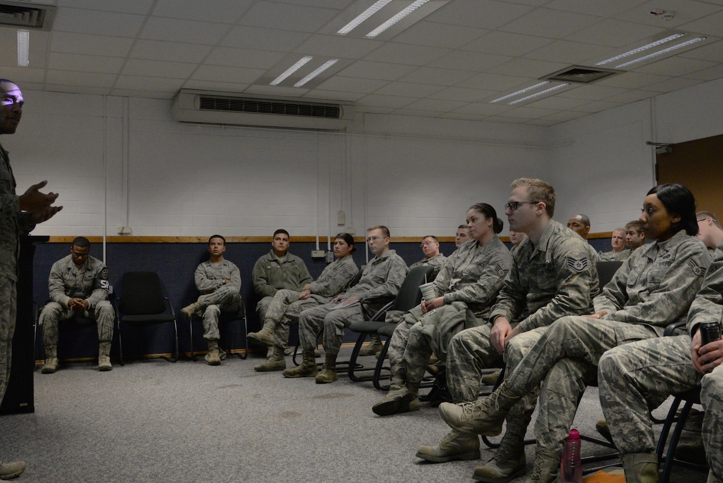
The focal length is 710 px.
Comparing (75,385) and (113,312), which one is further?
(113,312)

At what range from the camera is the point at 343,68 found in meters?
7.30

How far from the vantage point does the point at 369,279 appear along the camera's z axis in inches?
240

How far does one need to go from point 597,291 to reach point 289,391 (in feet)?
8.03

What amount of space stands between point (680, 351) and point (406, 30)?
4459 millimetres

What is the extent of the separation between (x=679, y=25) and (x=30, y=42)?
559 cm

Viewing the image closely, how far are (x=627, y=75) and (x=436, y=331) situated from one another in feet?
15.4

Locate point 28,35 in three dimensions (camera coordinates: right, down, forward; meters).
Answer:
(-2.76, -1.73, 6.29)

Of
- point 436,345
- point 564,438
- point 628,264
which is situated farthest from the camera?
point 436,345

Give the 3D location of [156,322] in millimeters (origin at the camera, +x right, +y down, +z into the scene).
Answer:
(-1947, 774, 7171)

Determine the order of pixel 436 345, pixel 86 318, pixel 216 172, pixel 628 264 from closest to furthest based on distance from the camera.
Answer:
pixel 628 264, pixel 436 345, pixel 86 318, pixel 216 172

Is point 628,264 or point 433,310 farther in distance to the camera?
point 433,310

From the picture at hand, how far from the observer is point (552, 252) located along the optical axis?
10.3 feet

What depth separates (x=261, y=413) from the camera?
4379mm

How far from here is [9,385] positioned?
4.60 m

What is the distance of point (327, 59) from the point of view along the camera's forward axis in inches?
275

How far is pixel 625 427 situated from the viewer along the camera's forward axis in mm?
2150

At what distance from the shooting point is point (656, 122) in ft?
27.0

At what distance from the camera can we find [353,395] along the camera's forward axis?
491 cm

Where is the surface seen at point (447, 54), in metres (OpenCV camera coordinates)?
(0.83, -1.79, 6.71)

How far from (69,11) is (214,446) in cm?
378

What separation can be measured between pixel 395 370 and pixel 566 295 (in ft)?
5.35

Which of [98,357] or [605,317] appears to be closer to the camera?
[605,317]
